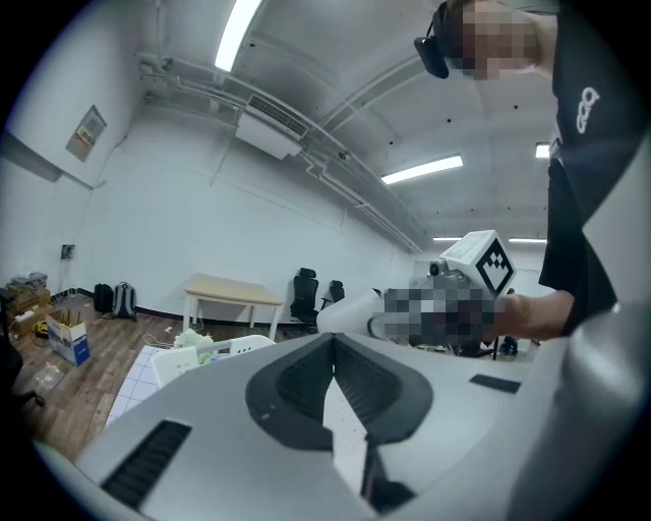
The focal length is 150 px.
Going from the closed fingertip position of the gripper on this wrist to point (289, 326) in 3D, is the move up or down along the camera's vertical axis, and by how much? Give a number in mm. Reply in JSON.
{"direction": "down", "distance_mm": 1202}

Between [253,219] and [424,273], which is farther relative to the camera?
[424,273]

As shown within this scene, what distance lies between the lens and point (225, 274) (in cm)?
207.4

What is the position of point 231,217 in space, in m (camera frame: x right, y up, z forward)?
(-1.465, 0.660, 2.069)

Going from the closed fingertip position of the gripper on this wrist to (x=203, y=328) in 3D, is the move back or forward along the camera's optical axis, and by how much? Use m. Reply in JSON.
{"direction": "forward", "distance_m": 1.610}

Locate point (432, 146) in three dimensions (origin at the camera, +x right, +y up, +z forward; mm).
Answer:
(1824, 2000, 1998)

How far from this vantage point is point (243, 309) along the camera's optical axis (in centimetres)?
224.2

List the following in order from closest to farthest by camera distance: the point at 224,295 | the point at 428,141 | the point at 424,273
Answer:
the point at 224,295
the point at 428,141
the point at 424,273

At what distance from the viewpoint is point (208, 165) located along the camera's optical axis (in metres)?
1.74

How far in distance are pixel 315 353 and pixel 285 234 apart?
272.2cm

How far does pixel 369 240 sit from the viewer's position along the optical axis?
13.435 ft

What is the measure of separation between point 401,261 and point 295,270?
13.714ft

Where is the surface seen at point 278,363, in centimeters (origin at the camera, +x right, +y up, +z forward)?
(-2.3, -4.7, 6.0)

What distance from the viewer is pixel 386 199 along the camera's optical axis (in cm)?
400.0

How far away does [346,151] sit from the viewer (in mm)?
1968

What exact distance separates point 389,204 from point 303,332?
3.98 metres

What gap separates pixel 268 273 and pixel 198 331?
1363mm

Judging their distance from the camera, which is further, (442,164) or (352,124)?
(352,124)

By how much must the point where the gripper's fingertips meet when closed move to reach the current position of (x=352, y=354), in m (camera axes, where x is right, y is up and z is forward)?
(0.005, 0.002, -0.034)

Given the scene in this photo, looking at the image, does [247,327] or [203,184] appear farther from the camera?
[247,327]

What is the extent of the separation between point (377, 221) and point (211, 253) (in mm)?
3567

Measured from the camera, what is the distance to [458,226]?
4.35 metres

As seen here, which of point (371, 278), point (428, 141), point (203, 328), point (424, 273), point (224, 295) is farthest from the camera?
point (424, 273)

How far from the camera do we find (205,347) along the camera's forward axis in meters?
0.23

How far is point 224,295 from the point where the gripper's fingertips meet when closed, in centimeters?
154.0

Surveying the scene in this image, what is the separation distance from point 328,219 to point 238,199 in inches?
69.68

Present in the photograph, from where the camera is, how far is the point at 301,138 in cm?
205.8
